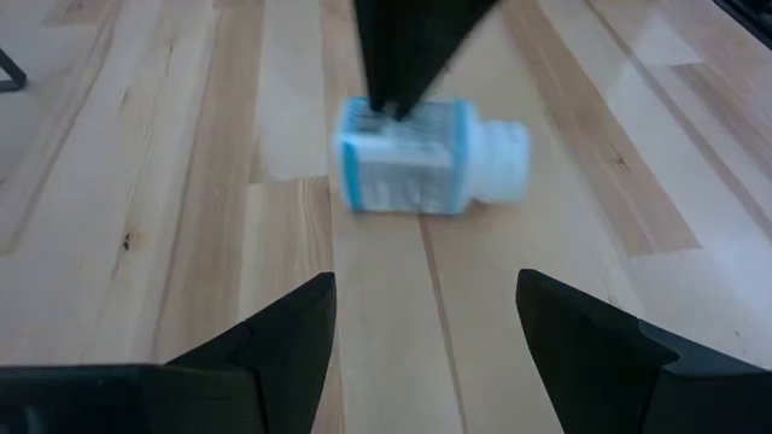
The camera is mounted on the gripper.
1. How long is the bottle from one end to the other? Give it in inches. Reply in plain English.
That's around 3.4 inches.
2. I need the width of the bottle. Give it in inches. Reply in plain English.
It measures about 2.1 inches.
